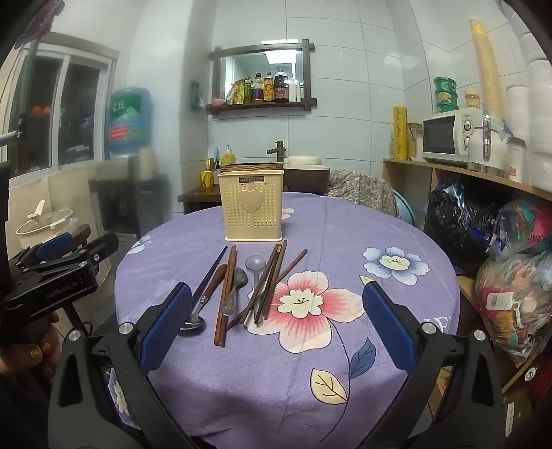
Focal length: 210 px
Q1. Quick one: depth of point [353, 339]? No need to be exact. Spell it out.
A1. eight inches

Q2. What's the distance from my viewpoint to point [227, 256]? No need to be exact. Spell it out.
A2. sixteen inches

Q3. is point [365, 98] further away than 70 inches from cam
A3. no

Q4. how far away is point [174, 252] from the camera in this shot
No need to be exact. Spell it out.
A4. seventeen inches

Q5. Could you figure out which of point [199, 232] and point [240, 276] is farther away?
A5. point [199, 232]

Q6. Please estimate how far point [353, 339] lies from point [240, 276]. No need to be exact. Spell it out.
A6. eight inches

